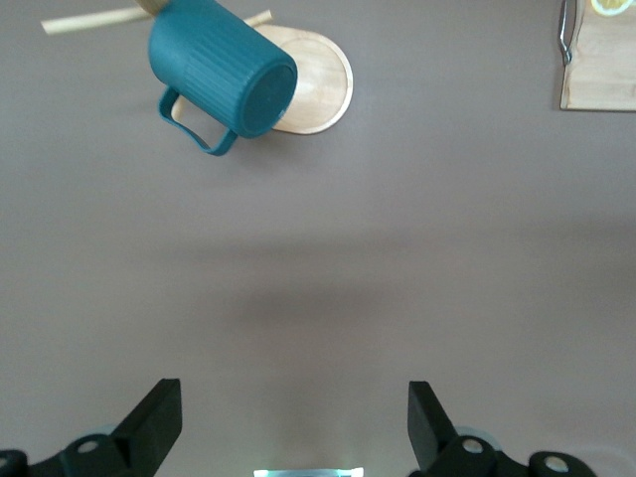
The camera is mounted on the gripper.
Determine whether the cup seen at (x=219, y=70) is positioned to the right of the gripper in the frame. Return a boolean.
false
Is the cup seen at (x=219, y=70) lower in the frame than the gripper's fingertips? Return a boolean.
False.
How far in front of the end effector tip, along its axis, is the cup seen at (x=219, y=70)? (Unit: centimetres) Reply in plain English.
It's 13.4 cm.
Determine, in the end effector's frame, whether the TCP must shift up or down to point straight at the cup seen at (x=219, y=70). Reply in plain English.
You'd move up.
